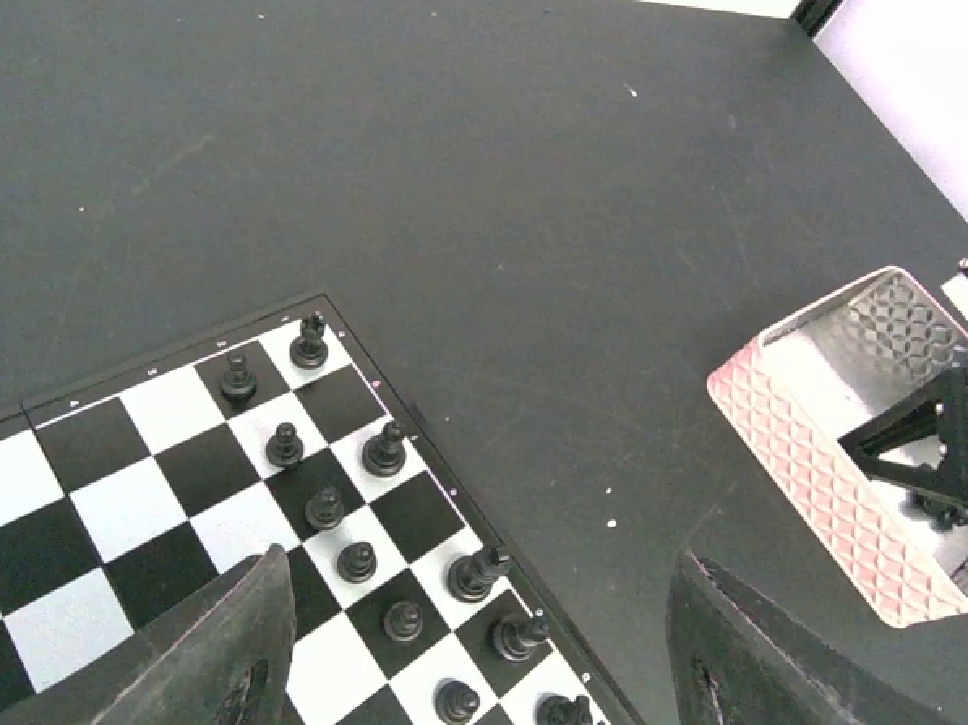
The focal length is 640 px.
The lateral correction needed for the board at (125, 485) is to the left.
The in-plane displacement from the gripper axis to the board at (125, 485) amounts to 14.1 cm to the left and 7.6 cm down.
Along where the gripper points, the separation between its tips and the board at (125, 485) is 13.0 cm.
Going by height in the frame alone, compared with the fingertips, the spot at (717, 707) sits lower.
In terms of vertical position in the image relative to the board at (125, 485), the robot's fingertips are further down.
